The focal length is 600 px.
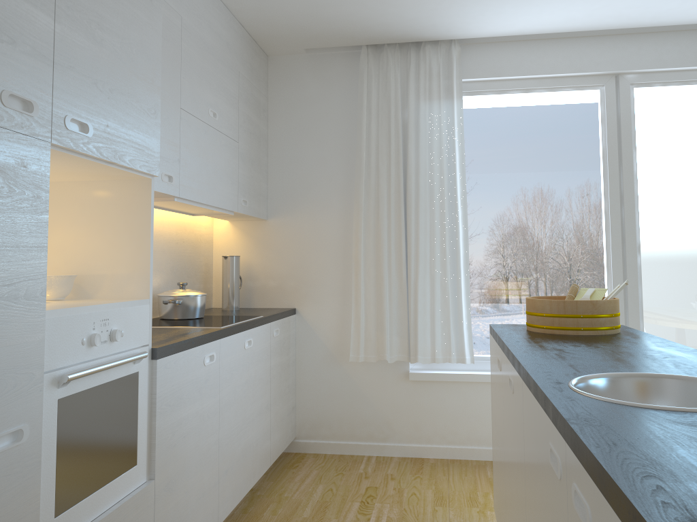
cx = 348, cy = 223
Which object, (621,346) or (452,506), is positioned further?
(452,506)

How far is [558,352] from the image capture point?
6.30 ft

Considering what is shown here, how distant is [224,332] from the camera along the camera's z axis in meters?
2.74

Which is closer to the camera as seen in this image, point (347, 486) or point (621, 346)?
point (621, 346)

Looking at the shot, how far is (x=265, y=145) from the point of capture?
4.12 m

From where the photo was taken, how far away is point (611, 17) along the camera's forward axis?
11.8 ft

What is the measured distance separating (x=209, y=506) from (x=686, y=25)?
3860 millimetres

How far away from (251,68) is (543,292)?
2376 mm

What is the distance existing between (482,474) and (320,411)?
109cm

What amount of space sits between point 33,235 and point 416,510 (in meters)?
2.39

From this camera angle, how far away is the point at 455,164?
389cm

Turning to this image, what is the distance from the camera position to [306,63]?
417 cm

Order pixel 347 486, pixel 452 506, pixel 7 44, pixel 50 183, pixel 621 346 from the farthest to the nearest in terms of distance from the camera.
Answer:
pixel 347 486, pixel 452 506, pixel 50 183, pixel 621 346, pixel 7 44

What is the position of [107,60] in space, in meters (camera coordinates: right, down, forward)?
(-0.73, -0.49, 1.81)

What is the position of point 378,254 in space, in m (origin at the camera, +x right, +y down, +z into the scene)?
(0.19, 0.21, 3.92)

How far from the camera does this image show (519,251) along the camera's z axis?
3952 millimetres

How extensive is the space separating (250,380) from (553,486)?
82.6 inches

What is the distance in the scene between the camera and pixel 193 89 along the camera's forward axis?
294 centimetres

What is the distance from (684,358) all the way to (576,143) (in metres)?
2.41

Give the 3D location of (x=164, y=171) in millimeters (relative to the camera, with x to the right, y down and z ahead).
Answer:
(-798, -223, 2612)

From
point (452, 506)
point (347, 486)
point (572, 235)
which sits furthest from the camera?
point (572, 235)

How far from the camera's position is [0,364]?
1.35 metres

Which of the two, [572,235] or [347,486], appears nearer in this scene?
[347,486]
